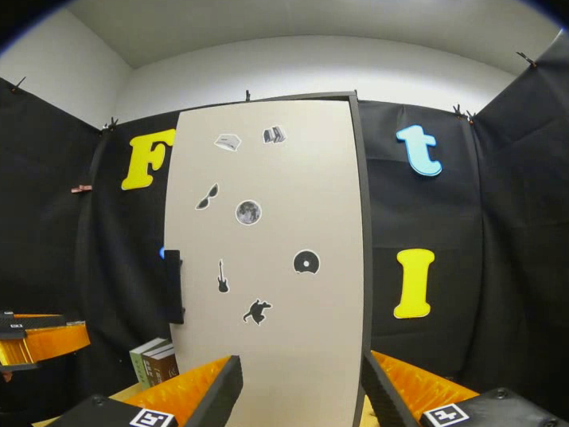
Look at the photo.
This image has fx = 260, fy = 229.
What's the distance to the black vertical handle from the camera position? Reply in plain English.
394 millimetres, roughly.
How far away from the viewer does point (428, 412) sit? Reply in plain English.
Maybe 53 millimetres.
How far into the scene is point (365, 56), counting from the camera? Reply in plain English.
Looks like 1182 millimetres.
